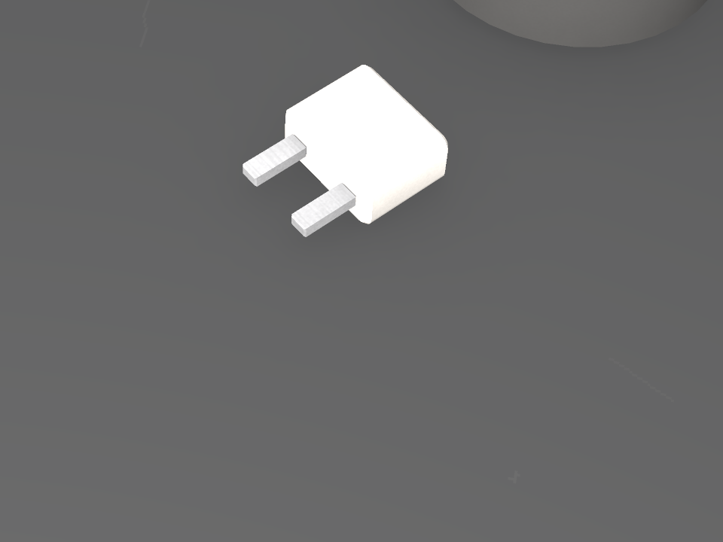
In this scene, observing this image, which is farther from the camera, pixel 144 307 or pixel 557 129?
pixel 557 129

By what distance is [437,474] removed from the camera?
0.435 m

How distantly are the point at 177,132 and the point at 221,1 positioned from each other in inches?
2.08

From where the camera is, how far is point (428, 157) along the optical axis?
473 mm

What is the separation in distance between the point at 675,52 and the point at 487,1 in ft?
0.198

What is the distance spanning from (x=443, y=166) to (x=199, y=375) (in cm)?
9.4

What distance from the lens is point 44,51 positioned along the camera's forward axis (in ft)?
1.671

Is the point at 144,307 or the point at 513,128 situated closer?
the point at 144,307

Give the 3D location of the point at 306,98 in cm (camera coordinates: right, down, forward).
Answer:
(-1.6, -4.9, 48.1)

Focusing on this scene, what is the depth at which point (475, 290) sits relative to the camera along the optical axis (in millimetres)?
467

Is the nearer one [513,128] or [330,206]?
[330,206]

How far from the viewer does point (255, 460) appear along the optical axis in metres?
0.435

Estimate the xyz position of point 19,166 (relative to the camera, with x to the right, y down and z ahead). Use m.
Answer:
(-0.098, -0.030, 0.485)

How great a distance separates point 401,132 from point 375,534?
0.116 meters

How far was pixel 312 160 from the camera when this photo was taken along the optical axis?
0.482 m

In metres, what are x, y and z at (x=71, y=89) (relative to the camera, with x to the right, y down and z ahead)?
(-0.086, -0.053, 0.501)

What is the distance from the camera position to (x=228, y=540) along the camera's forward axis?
0.422 meters

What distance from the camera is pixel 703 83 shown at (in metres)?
0.513

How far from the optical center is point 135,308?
459 mm

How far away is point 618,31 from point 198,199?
0.450 feet

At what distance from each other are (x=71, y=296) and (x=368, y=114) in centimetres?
9.7
